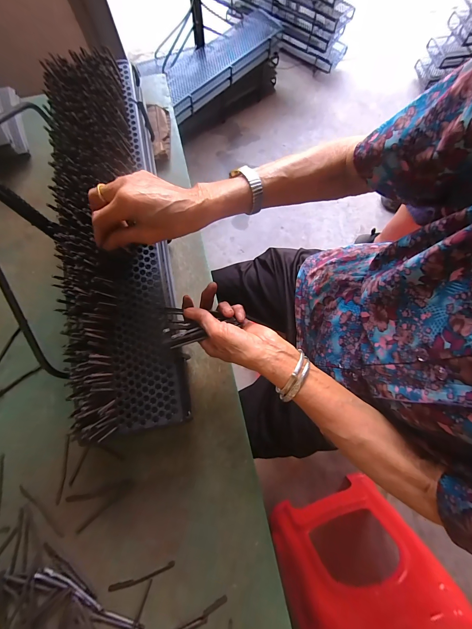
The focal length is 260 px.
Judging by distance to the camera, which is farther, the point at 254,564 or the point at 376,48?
the point at 376,48

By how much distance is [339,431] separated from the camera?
0.958 ft

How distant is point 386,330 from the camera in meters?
0.30

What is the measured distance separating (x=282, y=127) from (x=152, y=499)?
1.57 m

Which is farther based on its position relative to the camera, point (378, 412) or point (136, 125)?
point (136, 125)

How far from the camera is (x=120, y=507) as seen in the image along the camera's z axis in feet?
1.30

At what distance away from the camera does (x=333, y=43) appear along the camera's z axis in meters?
1.30

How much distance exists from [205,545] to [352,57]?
212.6cm

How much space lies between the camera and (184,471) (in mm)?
406

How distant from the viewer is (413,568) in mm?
588

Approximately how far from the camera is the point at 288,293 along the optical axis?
522 mm

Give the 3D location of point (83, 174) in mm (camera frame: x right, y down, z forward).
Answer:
(-218, -200, 379)

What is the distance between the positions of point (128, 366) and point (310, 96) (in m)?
1.72

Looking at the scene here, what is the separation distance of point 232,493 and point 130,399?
0.705 feet

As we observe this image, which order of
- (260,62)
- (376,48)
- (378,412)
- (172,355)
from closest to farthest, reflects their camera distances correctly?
(378,412) < (172,355) < (260,62) < (376,48)

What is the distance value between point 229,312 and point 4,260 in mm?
449

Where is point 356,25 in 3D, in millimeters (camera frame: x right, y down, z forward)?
(585, -1398, 1279)

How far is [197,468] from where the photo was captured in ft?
1.33

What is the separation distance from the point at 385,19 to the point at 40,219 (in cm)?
191.3

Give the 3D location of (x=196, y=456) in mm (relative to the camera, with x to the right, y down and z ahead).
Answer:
(-62, 223, 409)

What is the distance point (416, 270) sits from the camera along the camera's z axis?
245 mm

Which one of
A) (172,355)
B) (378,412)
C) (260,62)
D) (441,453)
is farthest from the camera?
(260,62)

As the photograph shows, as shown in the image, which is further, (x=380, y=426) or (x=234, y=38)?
(x=234, y=38)
